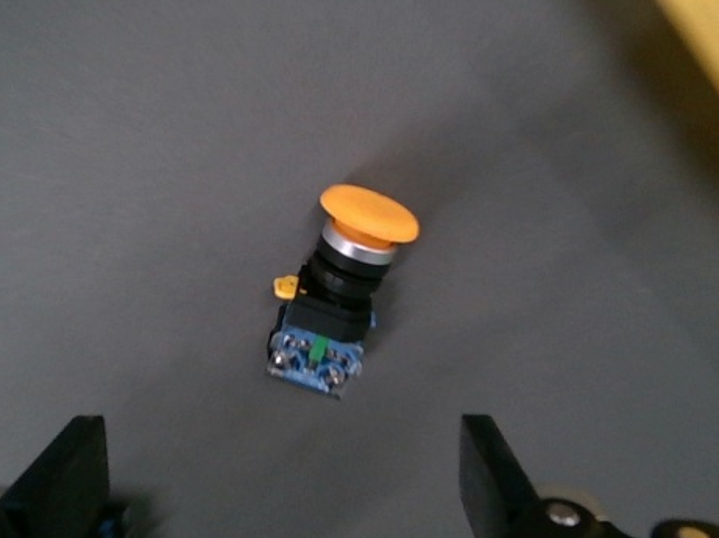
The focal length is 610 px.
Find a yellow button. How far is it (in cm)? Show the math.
Position in the image: (367, 217)
Opposite edges: (322, 198), (415, 238)
Size in the image = sqrt((415 - 322)^2 + (238 - 198)^2) = 101 px
True size: about 3.6 cm
Depth = focal length * true size / size in the image = 610 * 3.6 / 101 = 21.7 cm
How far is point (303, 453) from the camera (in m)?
0.275
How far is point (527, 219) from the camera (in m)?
0.243
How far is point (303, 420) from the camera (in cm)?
27.0
